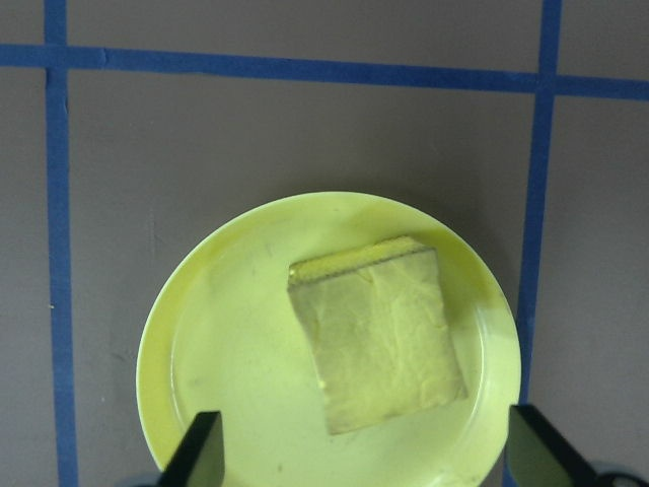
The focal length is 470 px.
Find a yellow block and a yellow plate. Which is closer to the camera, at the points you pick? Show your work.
Yellow block: at (375, 345), depth ≈ 20.3 cm
Yellow plate: at (213, 335), depth ≈ 23.3 cm
Compare the depths: 20.3 < 23.3
Answer: yellow block
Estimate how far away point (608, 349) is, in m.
0.255
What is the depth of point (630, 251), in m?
0.248
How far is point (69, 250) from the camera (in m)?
0.226
